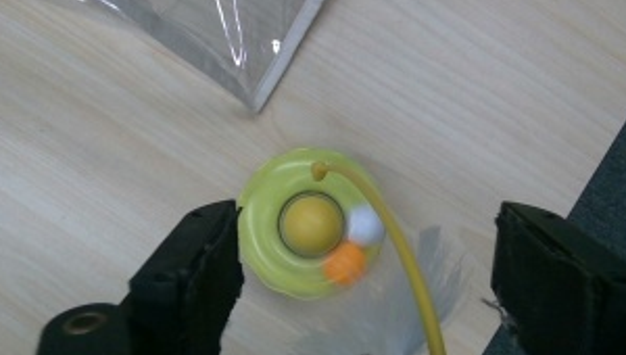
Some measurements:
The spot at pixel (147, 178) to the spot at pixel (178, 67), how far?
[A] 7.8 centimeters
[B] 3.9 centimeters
A
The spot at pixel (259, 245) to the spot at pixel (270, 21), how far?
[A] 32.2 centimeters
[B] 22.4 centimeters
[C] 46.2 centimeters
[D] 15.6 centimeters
D
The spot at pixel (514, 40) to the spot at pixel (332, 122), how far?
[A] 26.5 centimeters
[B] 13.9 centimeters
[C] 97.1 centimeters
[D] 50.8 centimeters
B
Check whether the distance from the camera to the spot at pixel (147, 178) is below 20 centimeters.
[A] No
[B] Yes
A
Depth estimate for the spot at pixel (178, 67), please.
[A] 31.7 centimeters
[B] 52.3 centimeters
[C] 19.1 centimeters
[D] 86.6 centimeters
A
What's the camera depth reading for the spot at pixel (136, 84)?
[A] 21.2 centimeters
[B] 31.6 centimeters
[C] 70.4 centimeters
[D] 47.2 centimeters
B
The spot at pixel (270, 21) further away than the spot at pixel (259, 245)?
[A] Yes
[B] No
A
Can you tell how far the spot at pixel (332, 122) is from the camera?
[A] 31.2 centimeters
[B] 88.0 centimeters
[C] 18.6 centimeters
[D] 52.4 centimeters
A
